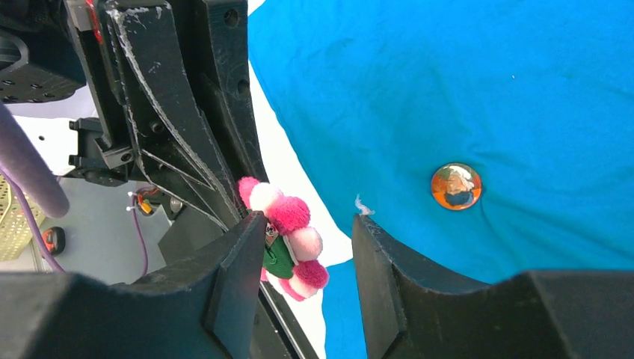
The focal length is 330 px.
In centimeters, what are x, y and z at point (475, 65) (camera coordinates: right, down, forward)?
(15.2, -10.7, 30.5)

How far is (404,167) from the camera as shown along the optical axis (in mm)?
331

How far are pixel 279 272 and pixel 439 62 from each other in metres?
0.269

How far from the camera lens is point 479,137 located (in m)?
0.296

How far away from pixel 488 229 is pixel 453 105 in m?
0.120

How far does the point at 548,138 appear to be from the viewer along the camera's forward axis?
10.59 inches

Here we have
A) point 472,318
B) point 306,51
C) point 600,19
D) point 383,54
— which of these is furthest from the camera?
point 306,51

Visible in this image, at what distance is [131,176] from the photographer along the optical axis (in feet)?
1.623

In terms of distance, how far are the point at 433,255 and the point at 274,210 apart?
218 millimetres

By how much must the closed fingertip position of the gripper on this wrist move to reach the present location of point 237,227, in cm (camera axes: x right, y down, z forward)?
(-2.5, -0.1, -3.2)

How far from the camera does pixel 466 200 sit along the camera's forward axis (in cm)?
29.6

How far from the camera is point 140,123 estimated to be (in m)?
0.160

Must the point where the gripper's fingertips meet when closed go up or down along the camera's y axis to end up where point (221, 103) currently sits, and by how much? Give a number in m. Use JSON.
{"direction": "up", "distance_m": 0.055}

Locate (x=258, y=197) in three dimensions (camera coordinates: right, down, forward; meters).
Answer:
(-0.026, 0.008, 0.150)

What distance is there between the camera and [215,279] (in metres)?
0.075

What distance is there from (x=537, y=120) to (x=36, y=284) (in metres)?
0.332

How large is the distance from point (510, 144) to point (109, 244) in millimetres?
689

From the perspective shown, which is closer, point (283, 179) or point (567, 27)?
point (567, 27)

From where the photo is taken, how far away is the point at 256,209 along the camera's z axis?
0.500 feet

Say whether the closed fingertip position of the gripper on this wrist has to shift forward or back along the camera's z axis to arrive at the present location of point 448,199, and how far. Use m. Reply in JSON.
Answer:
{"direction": "forward", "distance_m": 0.154}

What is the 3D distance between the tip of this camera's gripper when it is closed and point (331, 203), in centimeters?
22.6

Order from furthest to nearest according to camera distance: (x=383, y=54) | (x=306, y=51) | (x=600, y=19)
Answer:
1. (x=306, y=51)
2. (x=383, y=54)
3. (x=600, y=19)

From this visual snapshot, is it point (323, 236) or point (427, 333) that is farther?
point (323, 236)

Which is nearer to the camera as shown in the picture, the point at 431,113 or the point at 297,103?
the point at 431,113

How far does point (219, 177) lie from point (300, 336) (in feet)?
0.967

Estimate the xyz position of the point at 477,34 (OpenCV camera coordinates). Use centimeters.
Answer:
(15.5, -13.7, 30.6)

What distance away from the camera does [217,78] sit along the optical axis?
6.05 inches
